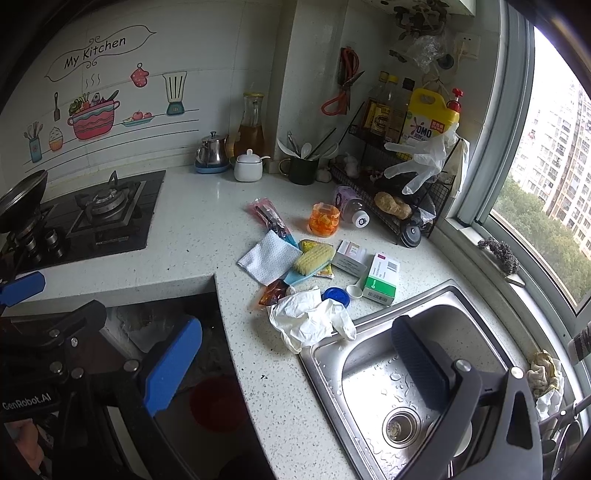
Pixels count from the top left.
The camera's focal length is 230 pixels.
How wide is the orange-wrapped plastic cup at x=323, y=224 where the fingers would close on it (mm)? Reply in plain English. A gripper closing on the orange-wrapped plastic cup at x=323, y=224 needs an opening of about 64 millimetres.
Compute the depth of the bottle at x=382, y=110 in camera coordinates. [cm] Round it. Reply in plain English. From the lens, the bottle at x=382, y=110 is about 54 centimetres away.
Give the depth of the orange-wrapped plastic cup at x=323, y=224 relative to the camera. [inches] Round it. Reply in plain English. From where the picture was taken, the orange-wrapped plastic cup at x=323, y=224 is about 19 inches away.
